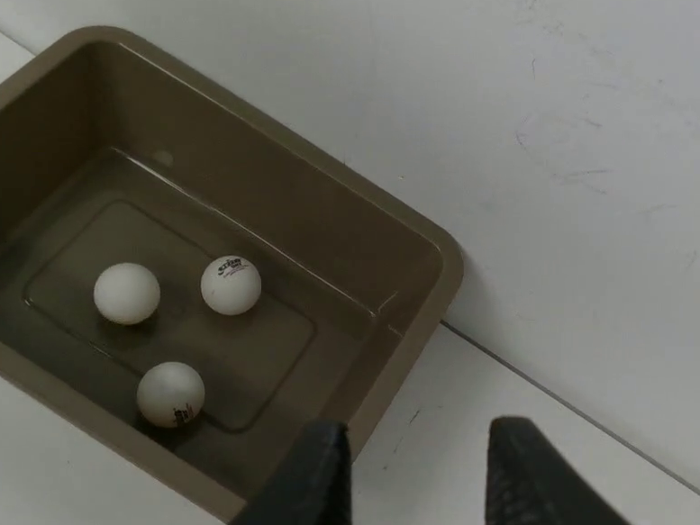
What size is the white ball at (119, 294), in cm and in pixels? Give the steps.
True size ≈ 3.9 cm
Endpoints: (94, 294), (159, 294)
Size in the image = 159 − 94 = 65 px
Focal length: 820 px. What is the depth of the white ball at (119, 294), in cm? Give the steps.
Distance from the camera = focal length × true size ÷ size in the image = 820 × 3.9 ÷ 65 = 49.2 cm
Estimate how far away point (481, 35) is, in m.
0.405
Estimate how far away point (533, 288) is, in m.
0.521
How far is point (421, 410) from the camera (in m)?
0.566
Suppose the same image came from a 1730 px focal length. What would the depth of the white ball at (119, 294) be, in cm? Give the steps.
Distance from the camera = focal length × true size ÷ size in the image = 1730 × 3.9 ÷ 65 = 103.8 cm
